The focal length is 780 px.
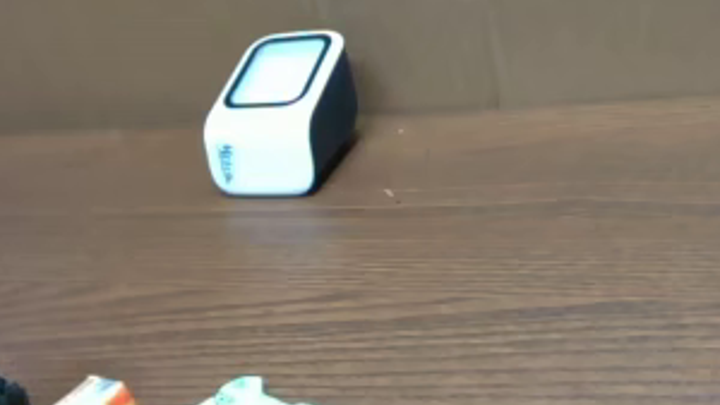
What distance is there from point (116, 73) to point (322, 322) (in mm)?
470

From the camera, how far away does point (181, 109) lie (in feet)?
2.612

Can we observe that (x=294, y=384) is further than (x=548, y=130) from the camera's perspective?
No

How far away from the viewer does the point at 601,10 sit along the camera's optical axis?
0.581 m

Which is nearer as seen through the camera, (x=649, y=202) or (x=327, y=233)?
(x=649, y=202)

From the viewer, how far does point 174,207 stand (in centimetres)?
62.2

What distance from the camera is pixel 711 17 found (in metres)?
0.551

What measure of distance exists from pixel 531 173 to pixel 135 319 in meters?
0.274

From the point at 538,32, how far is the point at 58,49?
500 millimetres

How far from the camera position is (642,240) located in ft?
1.441

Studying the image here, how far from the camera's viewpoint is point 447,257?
47.2 centimetres

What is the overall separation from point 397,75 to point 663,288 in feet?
1.134

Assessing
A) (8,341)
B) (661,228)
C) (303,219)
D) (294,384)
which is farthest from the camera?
(303,219)

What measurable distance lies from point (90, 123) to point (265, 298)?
467 millimetres

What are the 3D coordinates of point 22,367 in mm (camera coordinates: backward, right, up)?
(-474, -191, -94)

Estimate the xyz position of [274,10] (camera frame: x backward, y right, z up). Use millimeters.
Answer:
(-693, -75, 172)

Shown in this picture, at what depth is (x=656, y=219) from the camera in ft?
1.484

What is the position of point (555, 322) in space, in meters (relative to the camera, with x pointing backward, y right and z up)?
(-0.395, 0.100, -0.061)

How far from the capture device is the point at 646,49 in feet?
1.910

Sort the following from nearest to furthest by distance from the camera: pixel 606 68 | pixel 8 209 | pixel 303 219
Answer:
pixel 303 219
pixel 606 68
pixel 8 209

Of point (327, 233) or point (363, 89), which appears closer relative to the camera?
point (327, 233)

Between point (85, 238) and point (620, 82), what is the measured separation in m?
0.430

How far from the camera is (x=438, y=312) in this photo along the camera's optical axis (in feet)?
1.401
